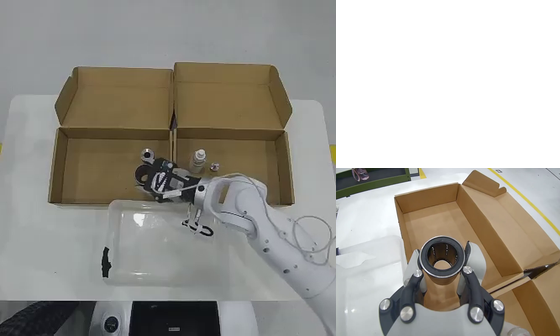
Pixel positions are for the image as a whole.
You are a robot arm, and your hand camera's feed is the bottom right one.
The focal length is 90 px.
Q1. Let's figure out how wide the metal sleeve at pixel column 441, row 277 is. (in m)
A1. 0.050 m

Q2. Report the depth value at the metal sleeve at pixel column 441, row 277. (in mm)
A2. 95 mm

